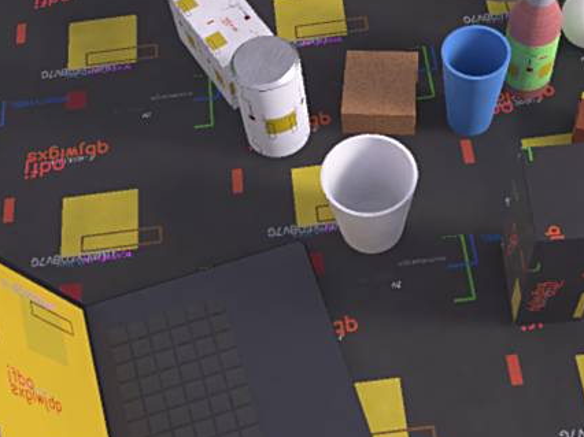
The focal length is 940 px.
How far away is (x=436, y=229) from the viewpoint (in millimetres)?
921

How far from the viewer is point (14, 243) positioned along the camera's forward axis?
37.93 inches

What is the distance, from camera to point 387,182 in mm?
911

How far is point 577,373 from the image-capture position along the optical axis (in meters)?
0.834

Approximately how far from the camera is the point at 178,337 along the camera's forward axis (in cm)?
87.8

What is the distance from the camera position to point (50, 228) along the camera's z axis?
3.175 feet

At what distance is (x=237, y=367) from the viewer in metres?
0.858

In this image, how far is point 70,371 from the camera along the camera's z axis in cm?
82.0

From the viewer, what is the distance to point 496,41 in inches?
35.62
